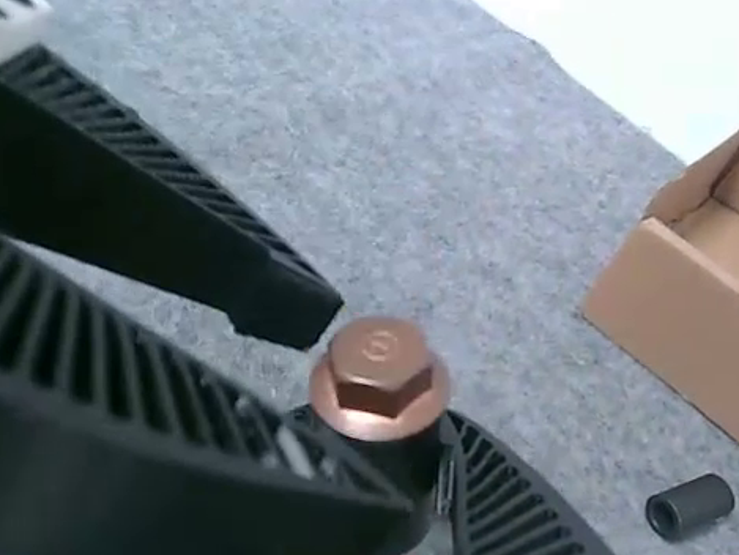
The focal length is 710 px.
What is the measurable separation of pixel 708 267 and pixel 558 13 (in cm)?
31.4

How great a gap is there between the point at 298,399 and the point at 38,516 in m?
0.227

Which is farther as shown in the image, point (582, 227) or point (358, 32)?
point (358, 32)

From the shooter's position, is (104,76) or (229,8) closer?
(104,76)

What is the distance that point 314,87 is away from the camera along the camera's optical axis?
1.444ft

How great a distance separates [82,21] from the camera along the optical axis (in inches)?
16.86

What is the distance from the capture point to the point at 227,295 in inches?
4.57

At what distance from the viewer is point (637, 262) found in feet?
1.058

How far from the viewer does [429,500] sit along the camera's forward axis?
12.8 cm

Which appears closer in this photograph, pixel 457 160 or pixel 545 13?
pixel 457 160

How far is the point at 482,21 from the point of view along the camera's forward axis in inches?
22.06

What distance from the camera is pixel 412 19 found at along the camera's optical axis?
532 mm

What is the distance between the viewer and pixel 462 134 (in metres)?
0.445

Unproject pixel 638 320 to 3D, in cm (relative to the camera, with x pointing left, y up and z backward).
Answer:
(-13.1, -2.1, -33.6)

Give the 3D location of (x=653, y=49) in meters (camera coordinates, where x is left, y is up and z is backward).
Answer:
(-0.202, 0.163, -0.498)

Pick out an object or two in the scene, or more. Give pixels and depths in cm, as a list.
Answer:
- black sleeve (407, 465): 12.0 cm
- copper bolt (378, 369): 11.6 cm

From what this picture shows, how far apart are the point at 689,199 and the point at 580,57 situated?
0.179m

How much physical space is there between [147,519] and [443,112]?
0.414 m
